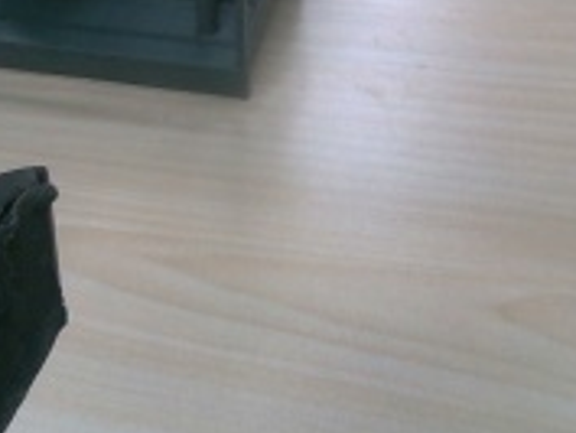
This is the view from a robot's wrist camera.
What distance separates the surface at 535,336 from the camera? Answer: around 7.6 in
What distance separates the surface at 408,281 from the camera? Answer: around 8.1 in
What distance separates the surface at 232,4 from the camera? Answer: around 10.9 in
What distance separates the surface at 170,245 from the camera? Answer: around 8.6 in
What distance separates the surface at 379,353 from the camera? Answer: around 7.4 in
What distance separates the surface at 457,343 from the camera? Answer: around 7.5 in
